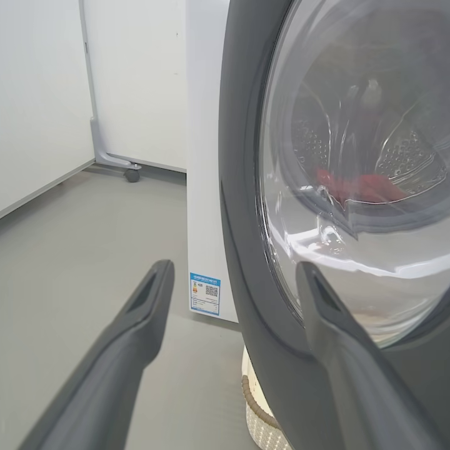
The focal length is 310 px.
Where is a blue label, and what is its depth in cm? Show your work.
Pixel: (205, 294)
Endpoints: (190, 294), (220, 295)
Size in the image = √((220 − 190)² + (295 − 294)²) = 30 px
Actual size ≈ 6.1 cm
Distance from the camera = focal length × actual size / size in the image = 310 × 6.1 / 30 = 63.0 cm
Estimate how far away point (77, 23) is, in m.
0.913
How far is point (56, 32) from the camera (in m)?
0.852
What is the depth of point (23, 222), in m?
0.896
